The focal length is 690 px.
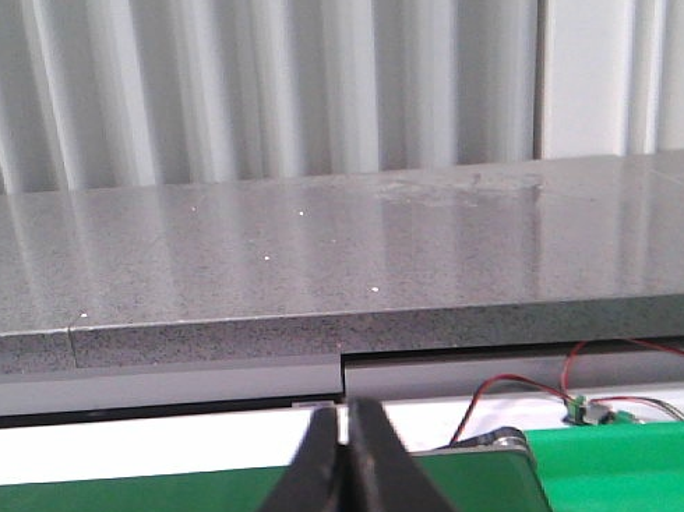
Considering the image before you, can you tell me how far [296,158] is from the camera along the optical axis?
3.469 ft

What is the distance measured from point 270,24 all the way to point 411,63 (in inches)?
8.50

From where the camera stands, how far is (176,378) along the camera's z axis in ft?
2.038

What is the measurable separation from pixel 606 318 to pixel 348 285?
0.224 metres

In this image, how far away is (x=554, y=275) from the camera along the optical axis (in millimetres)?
623

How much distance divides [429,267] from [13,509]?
408 mm

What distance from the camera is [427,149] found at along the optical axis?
3.547 ft

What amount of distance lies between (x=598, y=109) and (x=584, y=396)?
661 millimetres

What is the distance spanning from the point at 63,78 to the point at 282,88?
327 mm

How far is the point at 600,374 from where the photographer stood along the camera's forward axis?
2.017 ft

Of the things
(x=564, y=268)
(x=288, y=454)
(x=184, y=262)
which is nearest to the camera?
(x=288, y=454)

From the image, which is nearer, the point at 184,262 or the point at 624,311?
the point at 624,311

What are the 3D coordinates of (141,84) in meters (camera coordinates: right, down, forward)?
(-0.296, -0.254, 1.026)

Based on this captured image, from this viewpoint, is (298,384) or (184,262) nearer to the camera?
(298,384)

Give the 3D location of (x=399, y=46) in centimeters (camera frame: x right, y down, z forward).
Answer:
(8.6, -31.2, 103.4)

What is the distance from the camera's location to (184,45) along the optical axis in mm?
1031

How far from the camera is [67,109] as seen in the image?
41.20 inches

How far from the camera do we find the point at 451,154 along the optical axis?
1078mm

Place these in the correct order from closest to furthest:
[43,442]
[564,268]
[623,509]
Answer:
[623,509] → [43,442] → [564,268]

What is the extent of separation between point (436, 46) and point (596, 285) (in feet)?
1.806

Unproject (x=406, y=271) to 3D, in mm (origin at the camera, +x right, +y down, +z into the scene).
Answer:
(63, 15, 663)

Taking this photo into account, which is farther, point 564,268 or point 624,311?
point 564,268

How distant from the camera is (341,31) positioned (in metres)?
1.015
